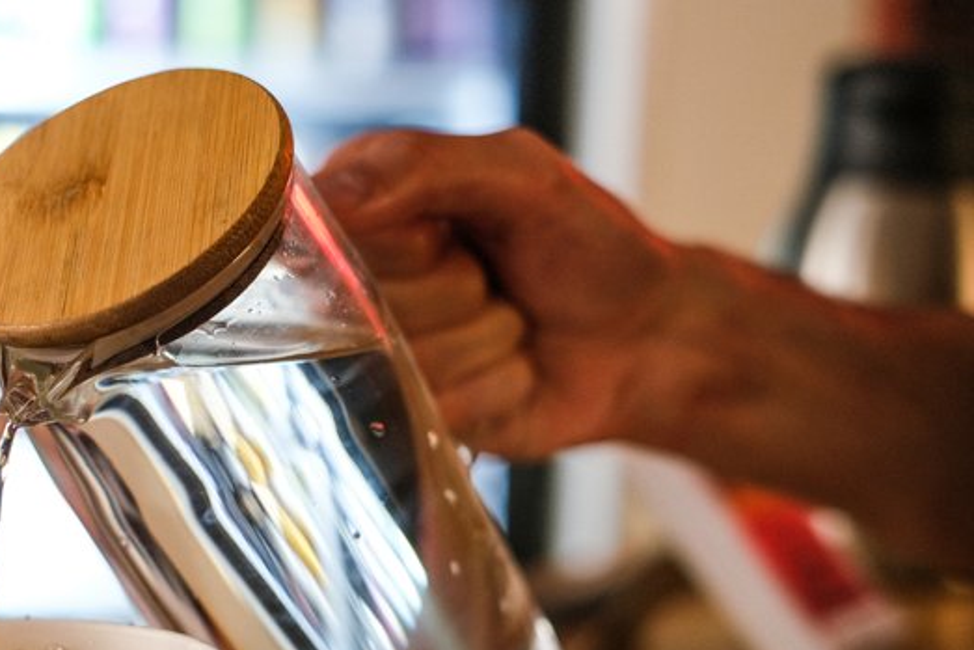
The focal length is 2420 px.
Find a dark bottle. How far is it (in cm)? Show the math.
Position in the image: (885, 187)
Edge pixels: (863, 300), (909, 60)
Apparent span = √((909 − 863)² + (300 − 60)²) = 244 px
Real span ≈ 10.9 cm
Distance = focal length × real span / apparent span = 2420 × 10.9 / 244 = 108.1 cm
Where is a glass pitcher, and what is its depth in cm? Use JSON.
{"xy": [267, 472], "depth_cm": 55.5}
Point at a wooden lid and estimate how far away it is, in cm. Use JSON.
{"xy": [120, 211], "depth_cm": 51.7}
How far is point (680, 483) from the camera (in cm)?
89.8
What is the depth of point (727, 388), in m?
0.812
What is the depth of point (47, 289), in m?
0.510
